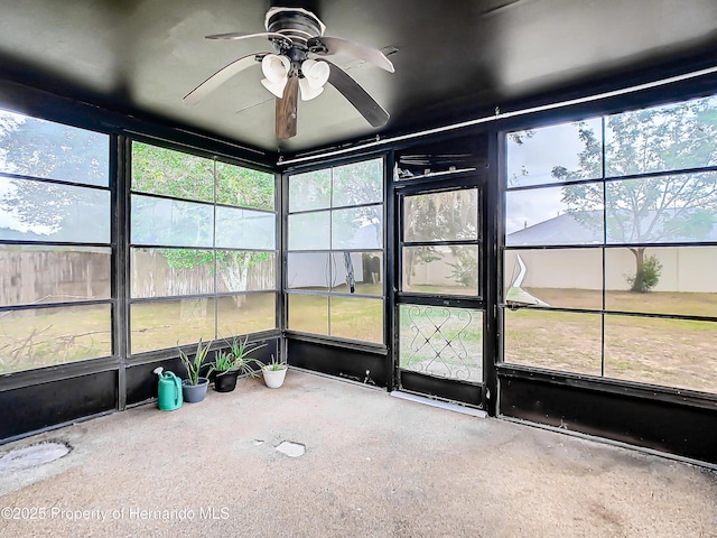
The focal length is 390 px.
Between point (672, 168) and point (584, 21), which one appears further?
point (672, 168)

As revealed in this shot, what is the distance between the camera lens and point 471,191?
12.1 feet

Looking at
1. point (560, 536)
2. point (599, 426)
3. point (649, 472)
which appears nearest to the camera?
point (560, 536)

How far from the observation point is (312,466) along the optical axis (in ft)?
8.48

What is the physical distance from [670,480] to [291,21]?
11.4 feet

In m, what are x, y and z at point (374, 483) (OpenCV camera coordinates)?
(0.10, 1.31, 2.39)

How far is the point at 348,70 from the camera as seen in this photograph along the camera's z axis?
2.71 m

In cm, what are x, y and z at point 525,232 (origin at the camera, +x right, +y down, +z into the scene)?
(145, -32, 340)

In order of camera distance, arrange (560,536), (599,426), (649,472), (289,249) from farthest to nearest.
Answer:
1. (289,249)
2. (599,426)
3. (649,472)
4. (560,536)

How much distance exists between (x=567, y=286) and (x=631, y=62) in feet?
5.37

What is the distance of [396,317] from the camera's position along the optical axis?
163 inches

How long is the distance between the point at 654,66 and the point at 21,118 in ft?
15.2

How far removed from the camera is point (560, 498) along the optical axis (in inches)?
88.9

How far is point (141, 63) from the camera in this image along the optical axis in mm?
2623

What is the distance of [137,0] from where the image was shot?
1.97 meters

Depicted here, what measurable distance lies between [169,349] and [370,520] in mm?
2804

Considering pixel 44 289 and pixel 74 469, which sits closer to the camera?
pixel 74 469

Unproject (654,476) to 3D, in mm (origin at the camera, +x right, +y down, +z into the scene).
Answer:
(1879, 1318, 2480)

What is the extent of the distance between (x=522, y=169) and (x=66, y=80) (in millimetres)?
3674

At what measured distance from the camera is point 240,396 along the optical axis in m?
3.95

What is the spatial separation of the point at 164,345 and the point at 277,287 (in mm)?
1546

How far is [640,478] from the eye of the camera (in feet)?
8.10

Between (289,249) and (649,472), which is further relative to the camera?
(289,249)
